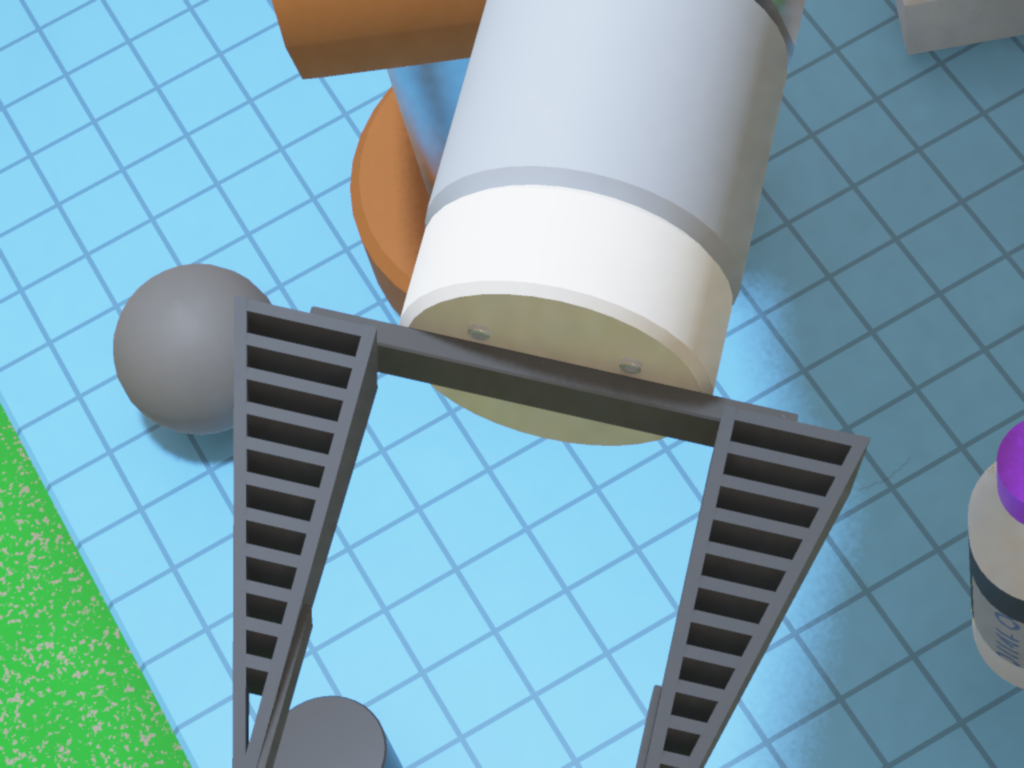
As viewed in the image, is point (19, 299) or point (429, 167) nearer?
point (429, 167)

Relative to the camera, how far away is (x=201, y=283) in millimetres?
871

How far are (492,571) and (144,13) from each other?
0.279m

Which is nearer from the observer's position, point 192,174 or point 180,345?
point 180,345

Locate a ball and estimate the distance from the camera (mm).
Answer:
(182, 347), 861 mm

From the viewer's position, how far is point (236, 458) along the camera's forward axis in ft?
1.879

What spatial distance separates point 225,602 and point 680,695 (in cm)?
34.0

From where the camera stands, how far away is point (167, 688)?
0.859 meters

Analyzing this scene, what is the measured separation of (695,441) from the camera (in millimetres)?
598

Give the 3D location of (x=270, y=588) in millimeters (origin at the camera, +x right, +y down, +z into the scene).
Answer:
(-51, 43, 562)

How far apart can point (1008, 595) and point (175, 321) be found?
28.1cm

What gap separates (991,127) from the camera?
36.11 inches

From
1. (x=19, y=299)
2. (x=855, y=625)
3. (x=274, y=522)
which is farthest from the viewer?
(x=19, y=299)

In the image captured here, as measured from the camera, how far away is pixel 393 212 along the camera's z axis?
2.942ft

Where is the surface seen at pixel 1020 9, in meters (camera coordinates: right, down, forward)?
(0.175, -0.129, 0.921)

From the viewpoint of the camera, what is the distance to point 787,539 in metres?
0.570

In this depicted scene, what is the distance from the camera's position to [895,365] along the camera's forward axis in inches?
34.48

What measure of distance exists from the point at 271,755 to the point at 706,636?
9.5cm
